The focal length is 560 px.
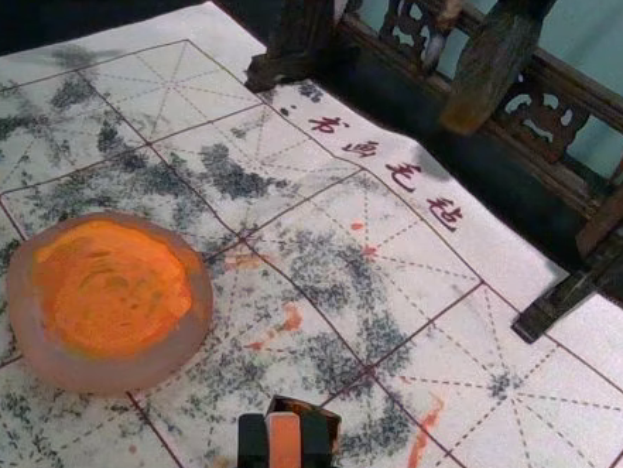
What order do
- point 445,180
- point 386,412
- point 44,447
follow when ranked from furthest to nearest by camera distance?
point 445,180 > point 386,412 > point 44,447

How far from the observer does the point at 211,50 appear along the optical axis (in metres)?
0.443

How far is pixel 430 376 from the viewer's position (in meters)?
0.274

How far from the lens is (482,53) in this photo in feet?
0.946

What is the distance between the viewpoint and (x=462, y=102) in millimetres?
309

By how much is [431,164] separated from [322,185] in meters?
0.081

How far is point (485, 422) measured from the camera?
263 millimetres

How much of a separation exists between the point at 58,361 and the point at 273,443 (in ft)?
0.414

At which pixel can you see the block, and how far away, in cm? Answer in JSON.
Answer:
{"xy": [286, 453], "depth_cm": 14.7}

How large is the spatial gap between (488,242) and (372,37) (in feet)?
0.505

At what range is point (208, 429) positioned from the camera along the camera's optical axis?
0.763ft

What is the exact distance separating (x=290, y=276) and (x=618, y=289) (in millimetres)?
195

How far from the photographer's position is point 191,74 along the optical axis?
1.364ft

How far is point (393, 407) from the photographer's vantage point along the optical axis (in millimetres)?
259

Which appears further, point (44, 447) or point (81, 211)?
point (81, 211)

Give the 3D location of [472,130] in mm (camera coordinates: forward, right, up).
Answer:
(320, 88, 57)

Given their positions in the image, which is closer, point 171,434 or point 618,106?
point 171,434

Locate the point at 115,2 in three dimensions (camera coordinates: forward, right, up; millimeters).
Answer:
(469, -169, 200)
